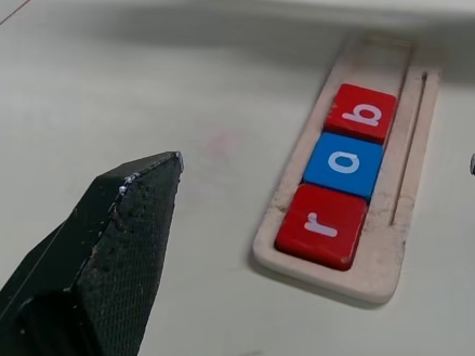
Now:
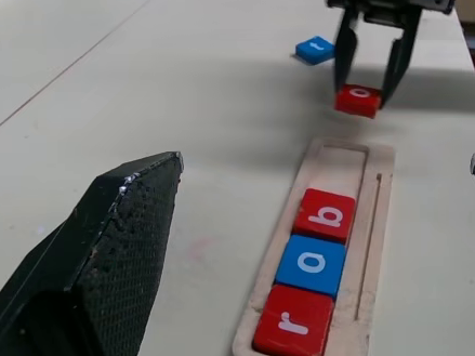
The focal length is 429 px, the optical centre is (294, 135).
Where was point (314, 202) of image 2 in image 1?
[349, 99]
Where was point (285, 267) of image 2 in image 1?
[314, 166]
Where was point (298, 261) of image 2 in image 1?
[328, 160]
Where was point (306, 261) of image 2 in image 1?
[338, 160]
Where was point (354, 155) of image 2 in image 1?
[397, 50]
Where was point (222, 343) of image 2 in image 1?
[243, 241]
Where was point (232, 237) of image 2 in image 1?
[256, 133]
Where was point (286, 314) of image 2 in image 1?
[313, 215]
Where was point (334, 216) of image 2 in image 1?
[372, 115]
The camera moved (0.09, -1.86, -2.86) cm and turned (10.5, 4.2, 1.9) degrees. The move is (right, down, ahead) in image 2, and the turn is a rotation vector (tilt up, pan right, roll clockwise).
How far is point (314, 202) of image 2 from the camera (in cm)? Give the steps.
Same point in image 1: (349, 99)
Lens distortion: small
With the camera's turn undone = (349, 99) rotated by (-10.5, -4.2, -1.9) degrees = (317, 177)
Disparity in y = 177 − 202 = -25 px
Pixels from centre = 177 − 135 = 42 px
Depth = (focal length × move down − pixels from centre × move ahead) ÷ disparity = (429 × (-1.86) − 42 × (-2.86)) ÷ (-25) = (-797.94 − (-120.12)) ÷ (-25) = -677.82 ÷ (-25) = 27.1 cm
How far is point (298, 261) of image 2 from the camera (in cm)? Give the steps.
Same point in image 1: (328, 160)
Lens distortion: small
With the camera's turn undone = (328, 160) rotated by (-10.5, -4.2, -1.9) degrees = (299, 240)
Disparity in y = 240 − 261 = -21 px
Pixels from centre = 240 − 135 = 105 px
Depth = (focal length × move down − pixels from centre × move ahead) ÷ disparity = (429 × (-1.86) − 105 × (-2.86)) ÷ (-21) = (-797.94 − (-300.3)) ÷ (-21) = -497.64 ÷ (-21) = 23.7 cm
